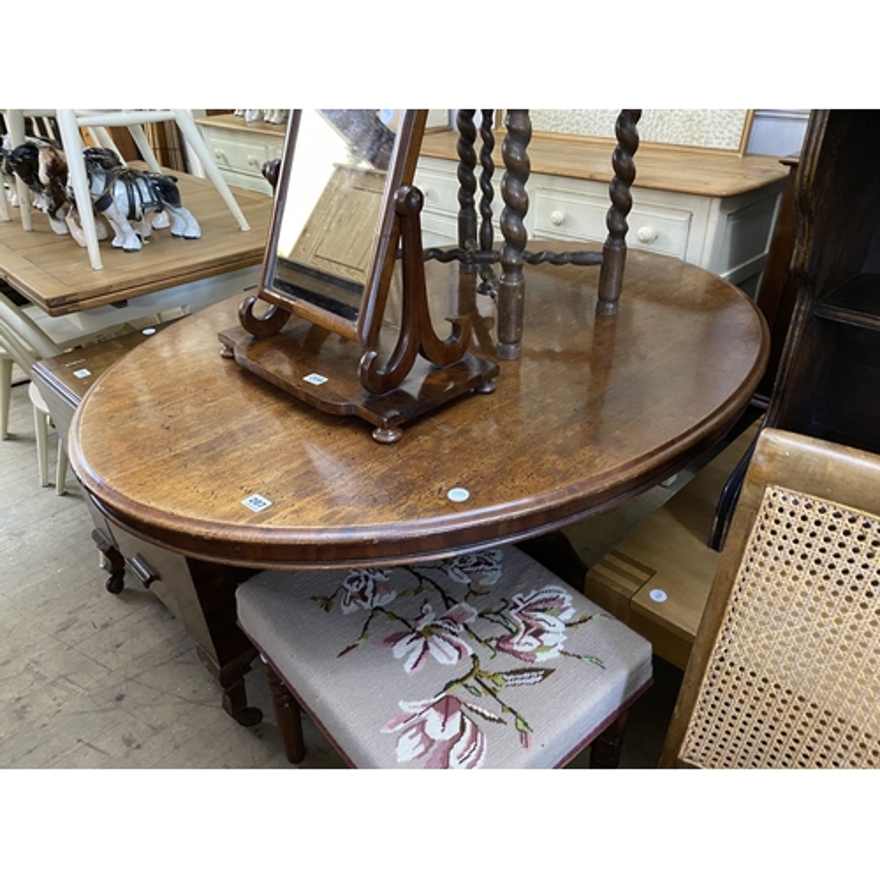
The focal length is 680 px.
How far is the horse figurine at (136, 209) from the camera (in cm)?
181.8
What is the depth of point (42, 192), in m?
1.894
